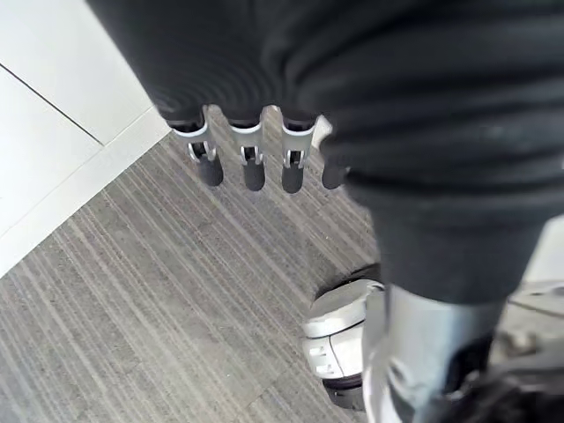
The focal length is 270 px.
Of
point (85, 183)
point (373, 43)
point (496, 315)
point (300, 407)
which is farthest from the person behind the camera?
point (85, 183)

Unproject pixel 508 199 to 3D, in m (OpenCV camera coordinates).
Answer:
(0.053, -0.004, 0.065)

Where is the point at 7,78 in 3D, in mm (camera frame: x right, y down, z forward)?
(-455, -220, 416)

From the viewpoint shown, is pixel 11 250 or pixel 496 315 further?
pixel 11 250

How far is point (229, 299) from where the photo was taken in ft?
2.041

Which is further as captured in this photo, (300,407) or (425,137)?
(300,407)

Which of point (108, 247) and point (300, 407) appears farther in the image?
point (108, 247)

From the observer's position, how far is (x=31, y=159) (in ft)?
1.746

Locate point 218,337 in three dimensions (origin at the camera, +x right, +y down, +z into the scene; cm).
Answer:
(-16.3, 27.7, 60.4)

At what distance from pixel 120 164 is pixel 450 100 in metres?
0.797

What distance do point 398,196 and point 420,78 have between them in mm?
29

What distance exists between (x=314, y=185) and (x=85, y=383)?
70.4 centimetres

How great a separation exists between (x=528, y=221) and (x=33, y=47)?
0.624 m

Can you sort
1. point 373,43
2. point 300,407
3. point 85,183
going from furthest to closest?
point 85,183 > point 300,407 > point 373,43

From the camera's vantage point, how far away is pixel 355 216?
2.108 ft

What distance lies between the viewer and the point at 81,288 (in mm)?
648

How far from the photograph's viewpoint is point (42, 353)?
0.616 m

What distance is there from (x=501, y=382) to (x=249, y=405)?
0.602 meters

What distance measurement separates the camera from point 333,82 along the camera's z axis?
62 mm

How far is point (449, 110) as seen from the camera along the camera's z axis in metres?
0.067

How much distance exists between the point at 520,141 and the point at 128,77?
2.192 ft

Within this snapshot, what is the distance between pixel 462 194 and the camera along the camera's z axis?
0.064m

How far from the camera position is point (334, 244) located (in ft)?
2.082
